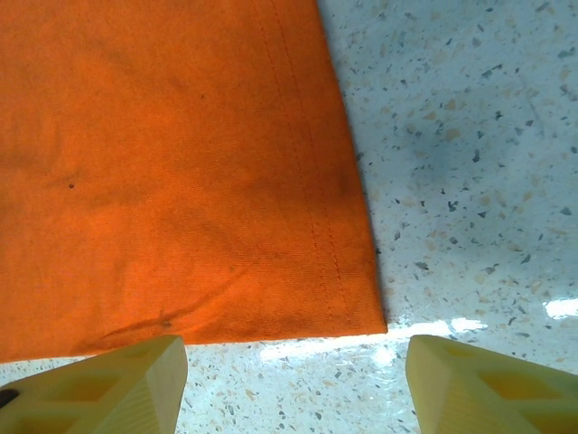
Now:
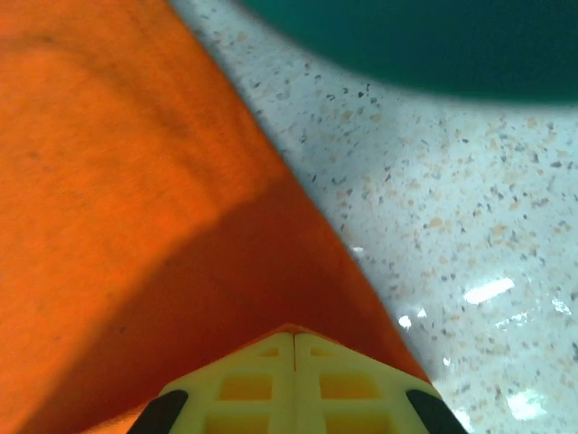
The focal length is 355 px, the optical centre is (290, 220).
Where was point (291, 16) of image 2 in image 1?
out of view
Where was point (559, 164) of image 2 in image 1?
out of view
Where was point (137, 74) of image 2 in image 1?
out of view
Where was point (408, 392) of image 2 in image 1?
on the gripper
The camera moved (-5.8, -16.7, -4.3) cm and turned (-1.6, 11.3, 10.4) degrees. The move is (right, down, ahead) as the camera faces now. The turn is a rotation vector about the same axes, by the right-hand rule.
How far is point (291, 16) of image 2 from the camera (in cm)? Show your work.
Match in image 1: out of view, so can't triangulate
Depth by eye ~ 11.5 cm
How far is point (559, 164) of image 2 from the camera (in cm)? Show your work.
Match in image 1: out of view, so can't triangulate
Depth by eye ~ 11.4 cm
